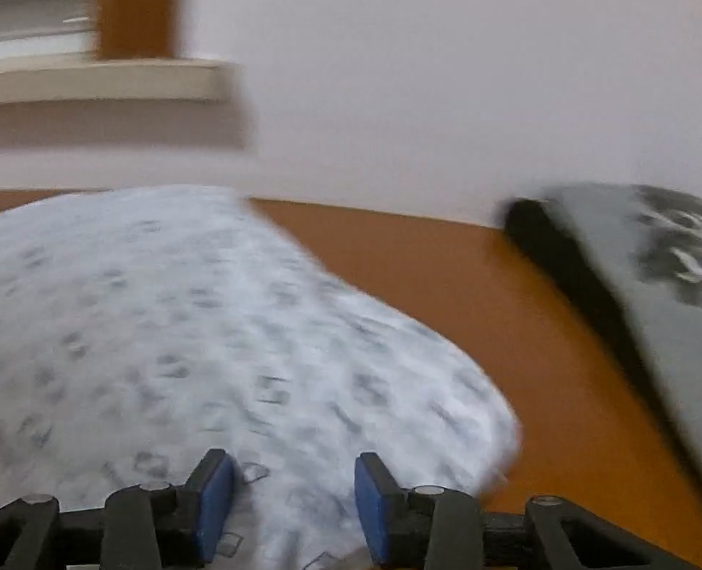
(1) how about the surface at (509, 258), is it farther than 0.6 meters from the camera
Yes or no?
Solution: No.
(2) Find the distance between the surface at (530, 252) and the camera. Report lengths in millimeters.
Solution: 428
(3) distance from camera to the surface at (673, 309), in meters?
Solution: 0.295
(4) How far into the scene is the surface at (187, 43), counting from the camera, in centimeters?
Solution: 38.1
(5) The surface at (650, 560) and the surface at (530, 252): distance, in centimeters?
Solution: 38.5
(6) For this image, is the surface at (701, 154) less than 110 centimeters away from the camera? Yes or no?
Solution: Yes.
